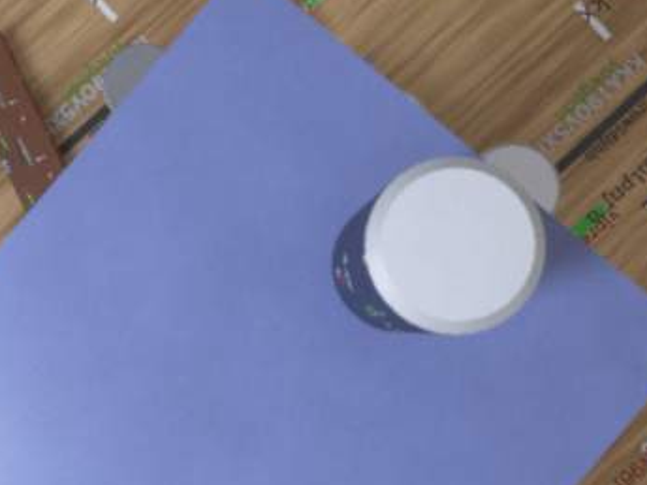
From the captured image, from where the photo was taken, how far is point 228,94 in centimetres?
51.1

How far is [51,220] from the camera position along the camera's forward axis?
0.503 meters

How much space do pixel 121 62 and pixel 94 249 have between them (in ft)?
1.528

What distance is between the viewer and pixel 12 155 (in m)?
1.036

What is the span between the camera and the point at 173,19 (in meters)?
1.092

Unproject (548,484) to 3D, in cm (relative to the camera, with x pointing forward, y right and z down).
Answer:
(51.0, 8.8, 9.5)

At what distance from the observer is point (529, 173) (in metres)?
0.993

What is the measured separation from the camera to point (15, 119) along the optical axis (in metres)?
1.038

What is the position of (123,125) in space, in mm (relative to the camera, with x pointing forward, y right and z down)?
(507, -81, -48)

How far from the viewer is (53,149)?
3.408ft

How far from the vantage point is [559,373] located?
51.4 cm

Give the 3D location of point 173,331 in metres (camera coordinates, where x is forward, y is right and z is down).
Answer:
(0.503, -0.060, 0.036)

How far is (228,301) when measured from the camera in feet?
1.659
